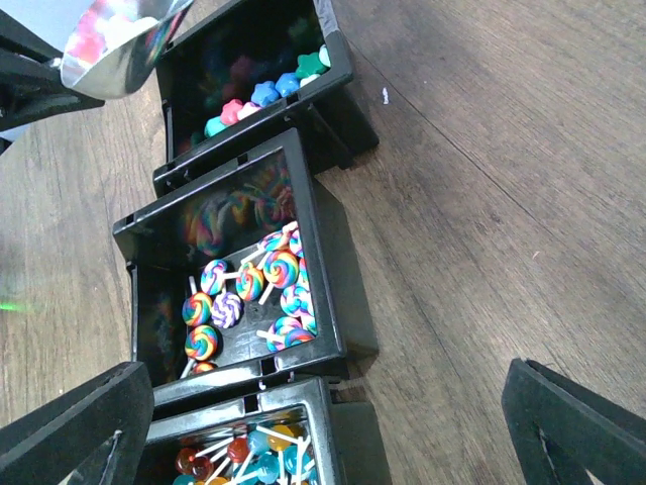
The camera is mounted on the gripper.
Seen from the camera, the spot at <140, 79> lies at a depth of 23.5 cm.
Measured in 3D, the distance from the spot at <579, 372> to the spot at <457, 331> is 5.7 cm.
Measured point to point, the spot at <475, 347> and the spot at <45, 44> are 32.2 cm apart.
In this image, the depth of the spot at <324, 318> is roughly 16.3 cm.
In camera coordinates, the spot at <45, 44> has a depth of 25.3 cm.
